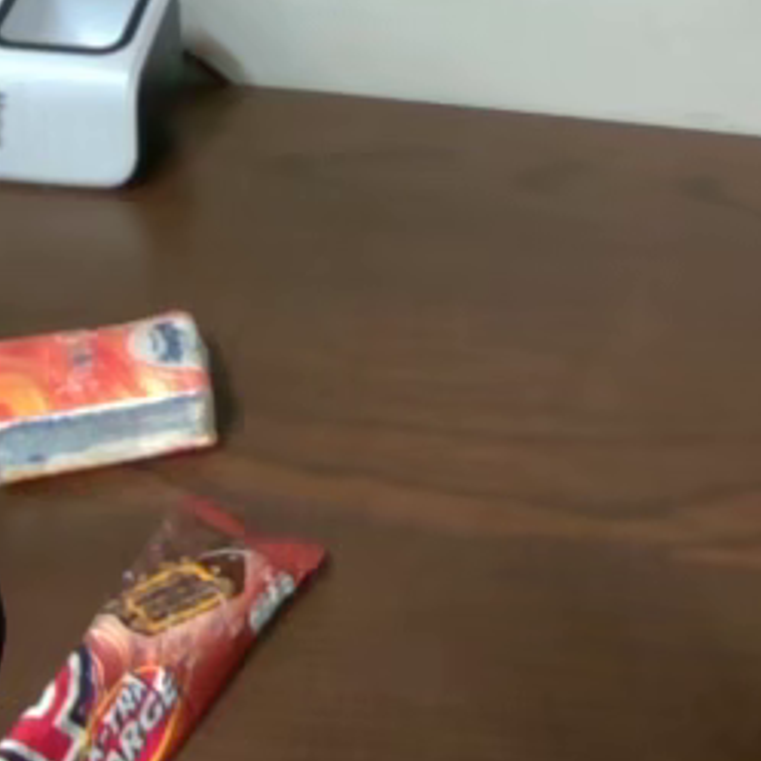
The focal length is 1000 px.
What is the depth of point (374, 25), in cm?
58.4
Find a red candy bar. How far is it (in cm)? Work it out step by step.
Location: (215, 579)
Opposite edges: (83, 637), (193, 719)
Span in pixels = sqrt((193 - 83)^2 + (719 - 637)^2) = 137 px
True span ≈ 3.4 cm
Depth = focal length * true span / span in pixels = 1000 * 3.4 / 137 = 24.8 cm
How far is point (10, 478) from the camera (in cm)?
31.4
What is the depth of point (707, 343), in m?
0.411
